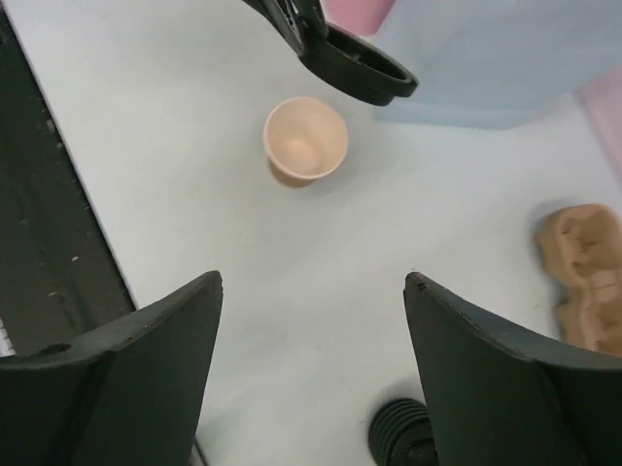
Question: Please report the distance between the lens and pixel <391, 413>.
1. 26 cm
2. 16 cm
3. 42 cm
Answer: 3

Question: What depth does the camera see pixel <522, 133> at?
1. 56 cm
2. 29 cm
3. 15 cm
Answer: 1

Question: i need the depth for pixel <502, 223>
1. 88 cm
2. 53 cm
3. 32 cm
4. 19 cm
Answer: 2

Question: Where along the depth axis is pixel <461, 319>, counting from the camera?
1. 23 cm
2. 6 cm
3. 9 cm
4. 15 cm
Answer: 3

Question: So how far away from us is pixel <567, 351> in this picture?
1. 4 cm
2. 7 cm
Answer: 2

